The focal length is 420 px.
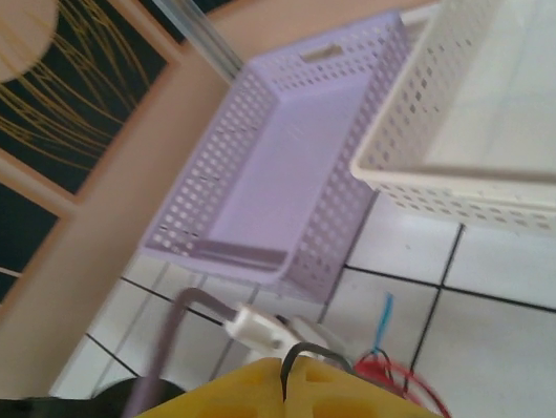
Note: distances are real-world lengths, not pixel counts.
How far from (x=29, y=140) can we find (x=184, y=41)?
345 mm

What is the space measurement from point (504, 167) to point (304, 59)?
1.039 feet

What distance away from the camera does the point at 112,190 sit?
0.73 metres

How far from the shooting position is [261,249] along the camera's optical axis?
49.6 cm

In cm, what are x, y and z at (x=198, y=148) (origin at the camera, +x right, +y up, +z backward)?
(-10.8, 8.2, -56.8)

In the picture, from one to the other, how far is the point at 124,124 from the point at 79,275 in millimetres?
275

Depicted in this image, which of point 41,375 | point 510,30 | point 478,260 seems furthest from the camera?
point 41,375

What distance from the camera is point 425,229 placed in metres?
0.38

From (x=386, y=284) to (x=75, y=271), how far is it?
1.792 feet

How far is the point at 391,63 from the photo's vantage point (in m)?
0.44

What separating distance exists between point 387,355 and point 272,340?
13.3cm

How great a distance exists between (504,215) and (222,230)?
35.6cm

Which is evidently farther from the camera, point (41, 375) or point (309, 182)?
point (41, 375)

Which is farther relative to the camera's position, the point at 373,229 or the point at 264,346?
the point at 373,229

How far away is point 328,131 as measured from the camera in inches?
21.47

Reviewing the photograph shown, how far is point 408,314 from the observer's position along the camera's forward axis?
0.34 metres

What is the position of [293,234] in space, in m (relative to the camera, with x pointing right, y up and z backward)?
(0.017, -0.030, -0.477)

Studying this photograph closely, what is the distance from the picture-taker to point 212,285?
1.698 feet

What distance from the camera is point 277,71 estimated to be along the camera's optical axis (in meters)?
0.62

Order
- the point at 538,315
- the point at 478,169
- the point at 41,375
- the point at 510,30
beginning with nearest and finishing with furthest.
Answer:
1. the point at 538,315
2. the point at 478,169
3. the point at 510,30
4. the point at 41,375

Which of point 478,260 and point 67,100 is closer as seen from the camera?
point 478,260

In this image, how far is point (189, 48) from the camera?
2.702 ft

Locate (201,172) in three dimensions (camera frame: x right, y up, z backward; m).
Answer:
(-0.105, 0.049, -0.572)
